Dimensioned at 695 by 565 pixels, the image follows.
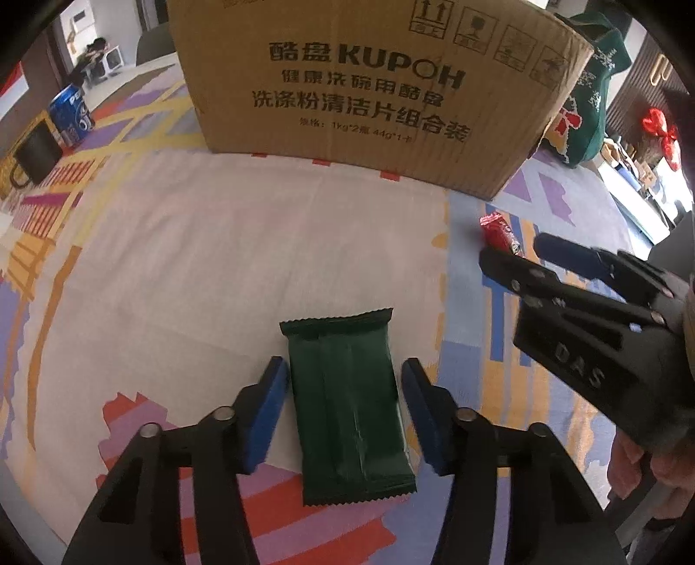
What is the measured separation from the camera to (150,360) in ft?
0.390

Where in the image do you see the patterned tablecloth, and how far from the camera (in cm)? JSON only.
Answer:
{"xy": [217, 244], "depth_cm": 14.8}

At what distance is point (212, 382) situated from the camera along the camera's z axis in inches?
4.68

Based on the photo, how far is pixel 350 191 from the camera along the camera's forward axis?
16.8 centimetres

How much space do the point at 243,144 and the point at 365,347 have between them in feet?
0.554

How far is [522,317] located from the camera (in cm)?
7.9

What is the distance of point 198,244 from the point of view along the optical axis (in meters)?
0.147

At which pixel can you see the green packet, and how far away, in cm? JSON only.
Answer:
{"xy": [348, 409], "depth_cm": 10.9}

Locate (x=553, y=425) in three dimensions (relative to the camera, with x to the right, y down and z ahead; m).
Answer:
(0.135, 0.083, 0.117)

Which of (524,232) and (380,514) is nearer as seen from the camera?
(380,514)

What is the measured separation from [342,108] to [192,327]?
0.152 meters

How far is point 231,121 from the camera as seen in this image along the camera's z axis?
14.5 cm

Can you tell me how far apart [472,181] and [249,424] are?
0.630 ft

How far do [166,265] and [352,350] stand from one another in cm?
12.5

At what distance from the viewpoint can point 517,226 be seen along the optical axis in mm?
171

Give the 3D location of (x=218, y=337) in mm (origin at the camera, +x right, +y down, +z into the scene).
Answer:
(-66, 22, 128)

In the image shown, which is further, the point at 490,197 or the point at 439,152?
the point at 490,197

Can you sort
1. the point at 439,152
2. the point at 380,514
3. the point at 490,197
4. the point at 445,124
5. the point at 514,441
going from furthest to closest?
the point at 490,197, the point at 439,152, the point at 445,124, the point at 380,514, the point at 514,441

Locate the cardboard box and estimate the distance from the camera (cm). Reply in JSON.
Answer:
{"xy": [374, 96], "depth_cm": 11.8}

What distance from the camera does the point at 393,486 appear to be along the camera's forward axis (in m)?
0.096
